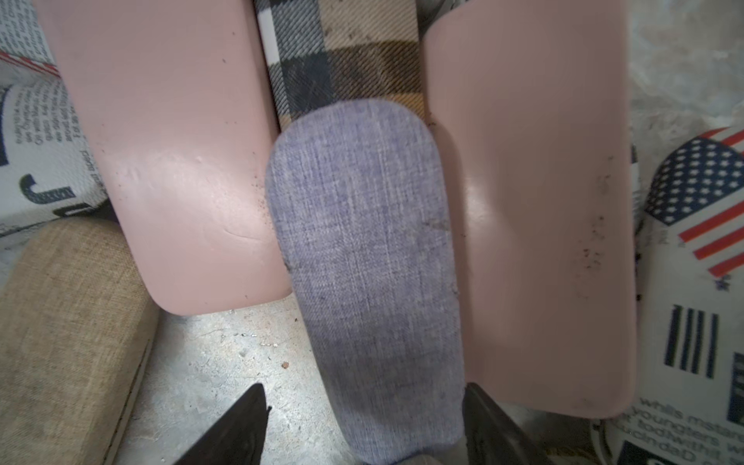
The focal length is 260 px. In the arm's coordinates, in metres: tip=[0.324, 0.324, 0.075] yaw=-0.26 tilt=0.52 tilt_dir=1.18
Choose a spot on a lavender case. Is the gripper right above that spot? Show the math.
Lavender case: pixel (362, 241)
Spot straight below the gripper: (360, 386)
Offset right in the image ≈ -0.001 m
Offset up in the image ≈ 0.051 m
Image right, in the arm's axes = (cos(yaw), sin(yaw)) = (cos(-0.26), sin(-0.26)) = (0.966, -0.257)
Image up, in the arm's axes = (-sin(yaw), cos(yaw)) = (0.257, 0.966)
Move = offset right · image right + offset up · image up = -0.001 · (0.966, -0.257) + 0.051 · (0.257, 0.966) = (0.012, 0.050) m
New position = tip + move = (0.324, 0.324) + (0.012, 0.050) = (0.336, 0.374) m
Distance to move = √(0.012² + 0.050²) = 0.051 m
Lined up (within 0.02 m)? 0.051 ≥ 0.02, so no
